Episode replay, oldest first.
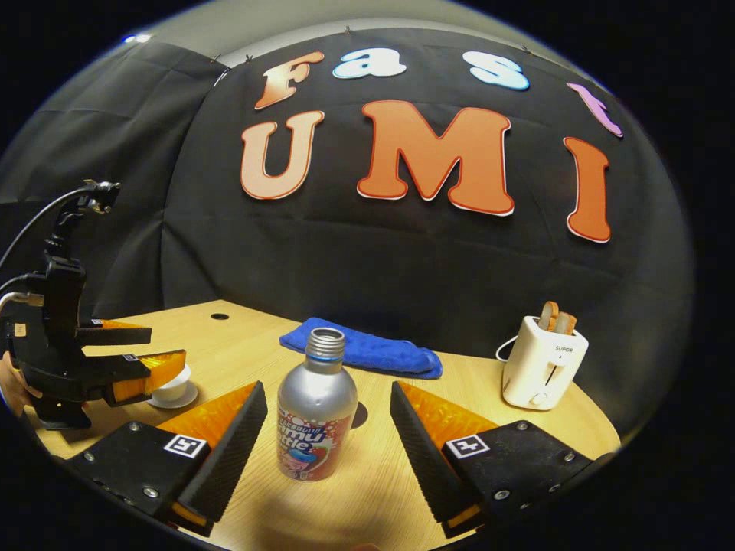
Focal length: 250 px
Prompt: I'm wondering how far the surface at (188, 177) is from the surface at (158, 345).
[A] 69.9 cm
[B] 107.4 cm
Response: A

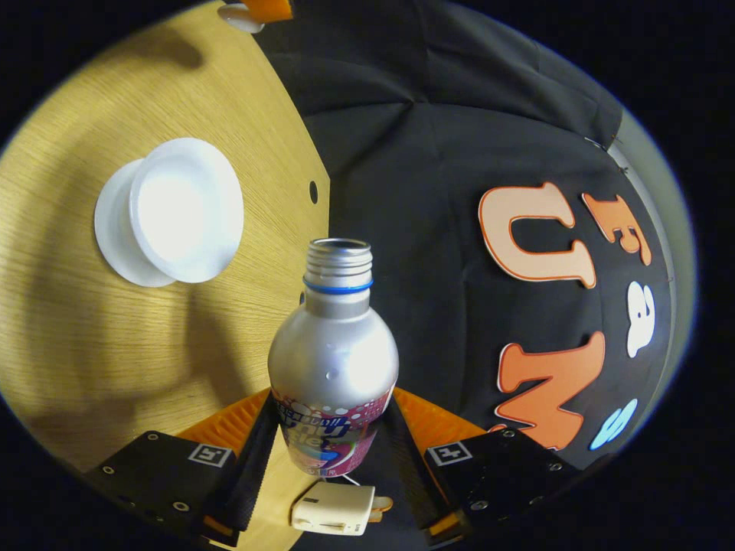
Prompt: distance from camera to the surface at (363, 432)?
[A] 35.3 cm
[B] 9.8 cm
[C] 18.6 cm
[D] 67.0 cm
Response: B

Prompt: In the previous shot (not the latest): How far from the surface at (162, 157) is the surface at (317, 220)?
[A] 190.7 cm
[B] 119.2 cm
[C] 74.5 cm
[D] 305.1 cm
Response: C

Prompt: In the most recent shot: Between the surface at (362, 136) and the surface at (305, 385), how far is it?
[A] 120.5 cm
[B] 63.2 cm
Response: B

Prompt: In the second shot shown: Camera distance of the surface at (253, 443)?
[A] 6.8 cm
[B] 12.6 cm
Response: A

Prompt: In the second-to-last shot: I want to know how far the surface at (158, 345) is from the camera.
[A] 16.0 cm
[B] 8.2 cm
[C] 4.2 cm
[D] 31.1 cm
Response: D

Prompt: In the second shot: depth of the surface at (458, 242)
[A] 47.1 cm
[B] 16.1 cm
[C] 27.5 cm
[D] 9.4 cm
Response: A

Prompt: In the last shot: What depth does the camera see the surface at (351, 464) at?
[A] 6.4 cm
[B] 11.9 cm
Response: B

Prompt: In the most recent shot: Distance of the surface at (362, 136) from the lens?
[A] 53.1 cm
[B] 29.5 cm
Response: A

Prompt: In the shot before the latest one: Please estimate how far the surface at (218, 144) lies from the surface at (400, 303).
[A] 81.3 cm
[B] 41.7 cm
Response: A

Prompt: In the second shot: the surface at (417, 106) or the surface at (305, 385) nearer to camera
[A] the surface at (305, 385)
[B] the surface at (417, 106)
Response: A

